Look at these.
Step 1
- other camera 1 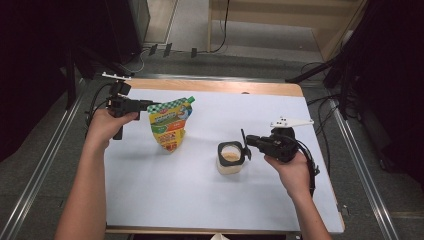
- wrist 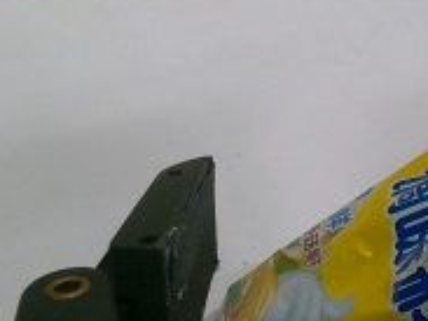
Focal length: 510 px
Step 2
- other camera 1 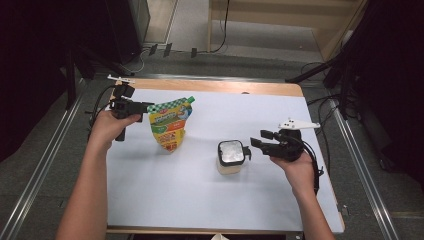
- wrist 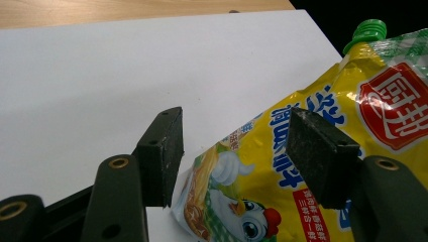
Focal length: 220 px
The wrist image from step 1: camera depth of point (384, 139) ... 34.4 cm
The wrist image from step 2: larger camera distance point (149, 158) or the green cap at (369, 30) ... The green cap at (369, 30)
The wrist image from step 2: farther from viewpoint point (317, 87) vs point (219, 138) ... Point (219, 138)
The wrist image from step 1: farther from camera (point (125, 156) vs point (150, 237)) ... Point (125, 156)
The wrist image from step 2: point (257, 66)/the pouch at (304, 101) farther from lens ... Point (257, 66)
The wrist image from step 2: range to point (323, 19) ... 69.7 cm
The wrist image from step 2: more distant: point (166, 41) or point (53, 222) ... Point (166, 41)
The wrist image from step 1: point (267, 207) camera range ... 27.9 cm
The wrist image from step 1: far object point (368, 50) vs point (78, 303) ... Point (368, 50)
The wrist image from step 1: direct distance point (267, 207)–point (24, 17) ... 16.1 cm
